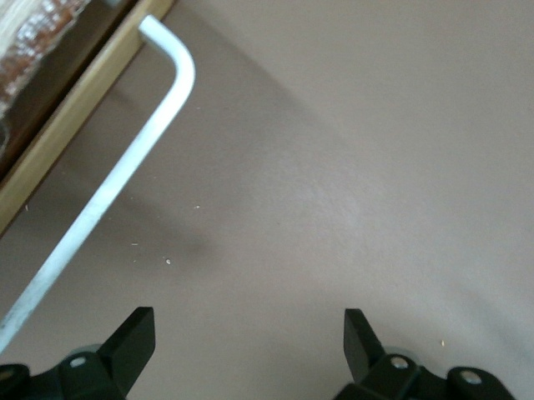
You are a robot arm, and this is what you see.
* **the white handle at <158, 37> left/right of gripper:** Left.
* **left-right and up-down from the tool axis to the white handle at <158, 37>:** Left by 2.2 in, then up by 6.2 in.
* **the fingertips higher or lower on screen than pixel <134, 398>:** Higher.
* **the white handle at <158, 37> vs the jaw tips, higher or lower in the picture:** Higher.
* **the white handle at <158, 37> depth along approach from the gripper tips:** 1.6 in.
